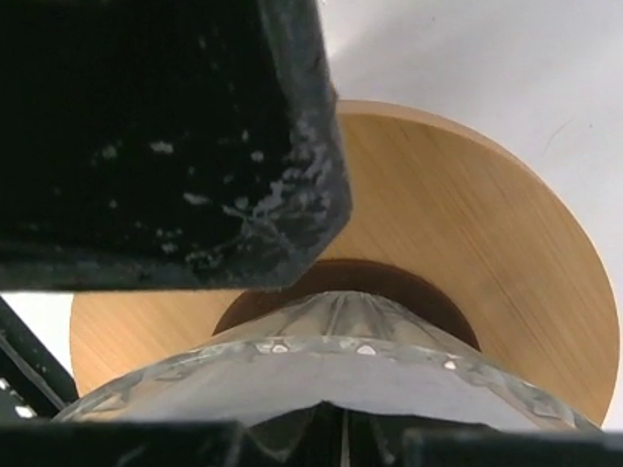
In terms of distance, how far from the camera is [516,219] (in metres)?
0.116

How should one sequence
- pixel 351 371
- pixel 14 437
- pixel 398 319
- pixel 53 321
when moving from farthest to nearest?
1. pixel 53 321
2. pixel 398 319
3. pixel 351 371
4. pixel 14 437

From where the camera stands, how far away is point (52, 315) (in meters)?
0.300

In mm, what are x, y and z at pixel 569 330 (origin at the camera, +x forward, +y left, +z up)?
(122, -55, -21)

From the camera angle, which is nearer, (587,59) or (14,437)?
(14,437)

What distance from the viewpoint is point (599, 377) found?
0.125 meters

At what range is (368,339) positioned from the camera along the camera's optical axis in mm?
99

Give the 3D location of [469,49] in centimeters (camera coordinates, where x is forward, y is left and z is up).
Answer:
(24.0, -6.6, 7.7)

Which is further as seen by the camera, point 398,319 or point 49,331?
point 49,331

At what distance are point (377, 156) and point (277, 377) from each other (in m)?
0.050

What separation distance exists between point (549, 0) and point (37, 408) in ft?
1.030

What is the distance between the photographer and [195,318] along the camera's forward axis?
0.133 meters

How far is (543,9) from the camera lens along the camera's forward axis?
0.232 meters

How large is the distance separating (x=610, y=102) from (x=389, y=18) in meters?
0.101

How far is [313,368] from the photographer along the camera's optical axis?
0.089m

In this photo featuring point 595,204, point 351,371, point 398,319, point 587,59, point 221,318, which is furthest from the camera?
point 595,204

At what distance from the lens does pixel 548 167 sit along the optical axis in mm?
254

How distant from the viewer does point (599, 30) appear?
0.233 meters

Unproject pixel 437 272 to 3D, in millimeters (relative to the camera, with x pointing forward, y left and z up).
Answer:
(121, -26, -8)

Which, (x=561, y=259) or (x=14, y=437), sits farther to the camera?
(x=561, y=259)

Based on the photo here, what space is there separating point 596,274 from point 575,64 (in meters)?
0.154

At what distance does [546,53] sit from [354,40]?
0.081 meters

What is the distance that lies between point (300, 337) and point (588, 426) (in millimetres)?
70
